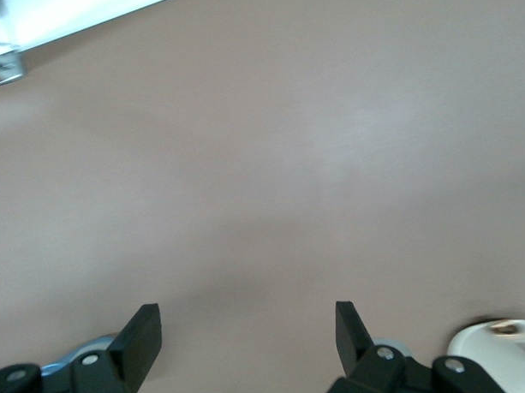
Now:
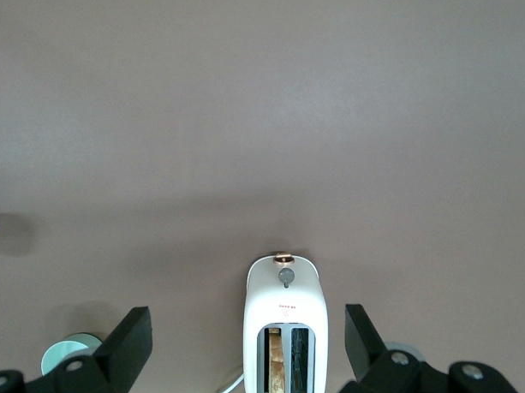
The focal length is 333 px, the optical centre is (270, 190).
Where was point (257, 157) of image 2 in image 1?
[430, 204]
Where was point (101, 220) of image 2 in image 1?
[247, 319]
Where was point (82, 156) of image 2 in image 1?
[214, 245]
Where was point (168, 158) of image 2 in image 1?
[319, 228]
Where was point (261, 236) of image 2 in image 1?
[454, 302]
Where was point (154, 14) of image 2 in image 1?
[276, 64]
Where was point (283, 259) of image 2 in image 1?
[505, 330]
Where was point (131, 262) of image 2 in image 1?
[292, 366]
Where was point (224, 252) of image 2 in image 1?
[410, 331]
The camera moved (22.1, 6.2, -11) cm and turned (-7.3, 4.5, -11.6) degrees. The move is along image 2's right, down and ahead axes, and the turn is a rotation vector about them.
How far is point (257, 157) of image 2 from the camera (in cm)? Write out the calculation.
In image 1: (430, 204)
Lens distortion: small
With the camera's turn undone = (430, 204) rotated by (7.3, -4.5, 11.6) degrees = (397, 190)
Disparity in x = 397 − 257 = 140 px
Pixels from centre = 397 − 270 = 127 px
Depth = (focal length × move right − pixels from centre × move ahead) ÷ disparity = (333 × 22.1 − 127 × (-11)) ÷ 140 = (7359.3 − (-1397)) ÷ 140 = 8756.3 ÷ 140 = 62.5 cm
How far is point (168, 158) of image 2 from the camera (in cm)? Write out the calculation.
In image 1: (319, 228)
Lens distortion: small
With the camera's turn undone = (319, 228) rotated by (7.3, -4.5, 11.6) degrees = (288, 192)
Disparity in x = 288 − 168 = 120 px
Pixels from centre = 288 − 270 = 18 px
Depth = (focal length × move right − pixels from centre × move ahead) ÷ disparity = (333 × 22.1 − 18 × (-11)) ÷ 120 = (7359.3 − (-198)) ÷ 120 = 7557.3 ÷ 120 = 63.0 cm
